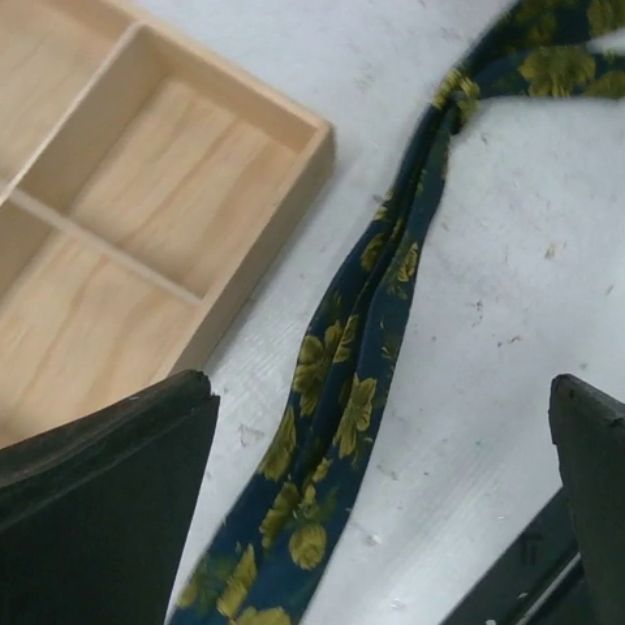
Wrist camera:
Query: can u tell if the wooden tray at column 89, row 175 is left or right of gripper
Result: left
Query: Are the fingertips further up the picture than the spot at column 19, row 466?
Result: yes
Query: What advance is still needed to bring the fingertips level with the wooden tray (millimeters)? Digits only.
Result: 177
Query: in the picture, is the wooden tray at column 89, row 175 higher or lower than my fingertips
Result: higher
